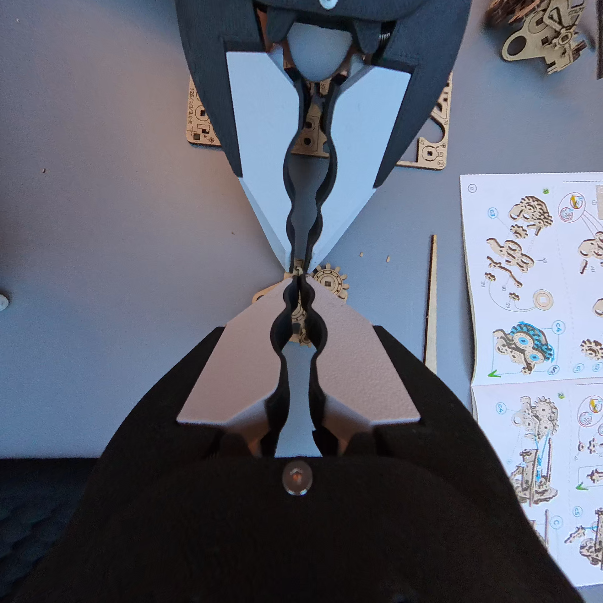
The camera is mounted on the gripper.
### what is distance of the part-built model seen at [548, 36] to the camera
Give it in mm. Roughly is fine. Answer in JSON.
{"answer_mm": 167}

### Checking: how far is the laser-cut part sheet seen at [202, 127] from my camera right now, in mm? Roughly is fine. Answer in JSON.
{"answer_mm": 169}

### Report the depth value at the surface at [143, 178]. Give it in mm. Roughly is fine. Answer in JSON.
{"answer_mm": 169}

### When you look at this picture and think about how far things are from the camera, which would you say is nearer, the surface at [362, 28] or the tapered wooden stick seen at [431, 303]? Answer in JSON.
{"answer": "surface at [362, 28]"}

